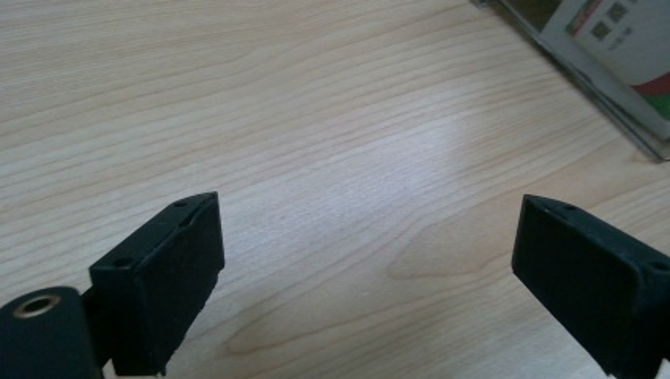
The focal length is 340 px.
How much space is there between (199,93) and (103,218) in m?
0.068

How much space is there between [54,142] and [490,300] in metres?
0.180

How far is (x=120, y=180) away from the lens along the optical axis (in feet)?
0.434

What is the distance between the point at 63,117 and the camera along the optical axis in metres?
0.145

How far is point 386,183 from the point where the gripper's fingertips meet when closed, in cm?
3.0

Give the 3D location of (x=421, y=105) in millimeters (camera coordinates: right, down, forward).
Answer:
(42, -40, 162)

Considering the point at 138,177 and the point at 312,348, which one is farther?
the point at 138,177

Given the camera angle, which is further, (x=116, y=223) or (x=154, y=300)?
(x=116, y=223)

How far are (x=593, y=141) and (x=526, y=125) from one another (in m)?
0.031

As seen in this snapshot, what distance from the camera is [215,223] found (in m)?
0.089

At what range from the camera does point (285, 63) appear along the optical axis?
6.71 inches

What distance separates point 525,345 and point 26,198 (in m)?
0.185

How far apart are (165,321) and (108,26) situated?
6.97 inches

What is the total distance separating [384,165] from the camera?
14.4 centimetres

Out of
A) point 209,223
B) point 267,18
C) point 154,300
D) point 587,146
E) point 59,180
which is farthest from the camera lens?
point 267,18

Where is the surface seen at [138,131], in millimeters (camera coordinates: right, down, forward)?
(-83, -24, 144)

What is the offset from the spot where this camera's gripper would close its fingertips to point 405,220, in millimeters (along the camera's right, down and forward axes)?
(17, 5, 19)

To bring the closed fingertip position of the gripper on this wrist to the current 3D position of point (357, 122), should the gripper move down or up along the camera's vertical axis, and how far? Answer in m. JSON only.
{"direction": "up", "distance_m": 0.037}

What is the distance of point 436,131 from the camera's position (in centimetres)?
15.5

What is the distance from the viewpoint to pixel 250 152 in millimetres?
143

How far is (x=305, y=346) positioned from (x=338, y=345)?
0.41 inches

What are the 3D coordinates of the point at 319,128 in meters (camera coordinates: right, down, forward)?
(-0.006, -0.027, 0.151)

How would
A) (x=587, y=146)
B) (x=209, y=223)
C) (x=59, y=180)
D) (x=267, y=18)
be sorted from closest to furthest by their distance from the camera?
(x=209, y=223) → (x=59, y=180) → (x=587, y=146) → (x=267, y=18)

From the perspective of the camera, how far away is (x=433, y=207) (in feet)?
0.444

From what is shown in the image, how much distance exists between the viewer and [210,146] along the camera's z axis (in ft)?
0.469

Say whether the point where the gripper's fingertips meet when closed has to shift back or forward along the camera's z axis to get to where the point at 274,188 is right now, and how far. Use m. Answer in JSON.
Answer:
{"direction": "forward", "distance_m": 0.023}

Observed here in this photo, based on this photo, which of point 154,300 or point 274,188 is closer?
point 154,300
